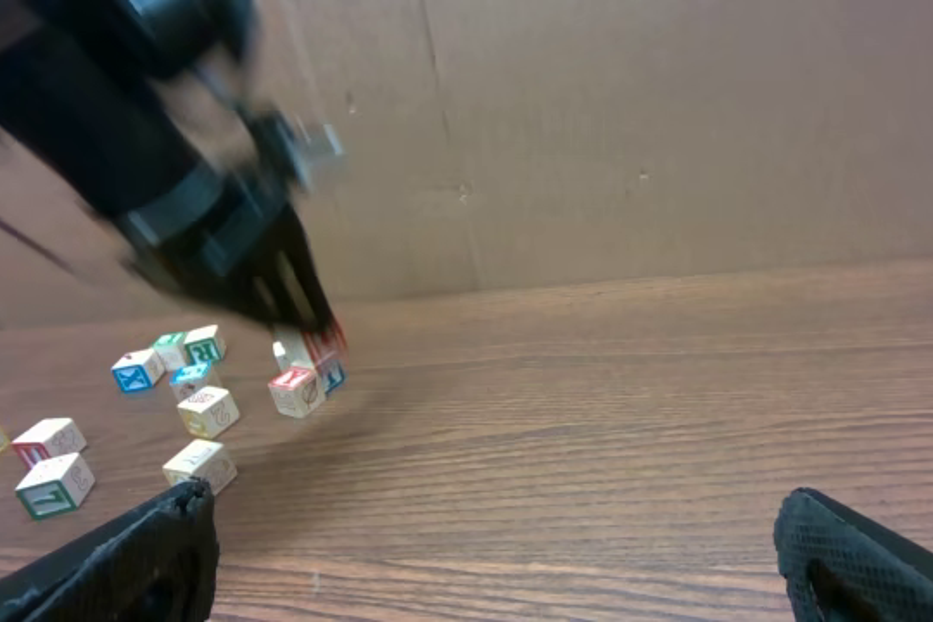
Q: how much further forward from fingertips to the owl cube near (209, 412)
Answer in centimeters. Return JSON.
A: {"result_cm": 30.6}
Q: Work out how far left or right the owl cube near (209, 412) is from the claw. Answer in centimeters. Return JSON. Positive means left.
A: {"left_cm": 24.8}
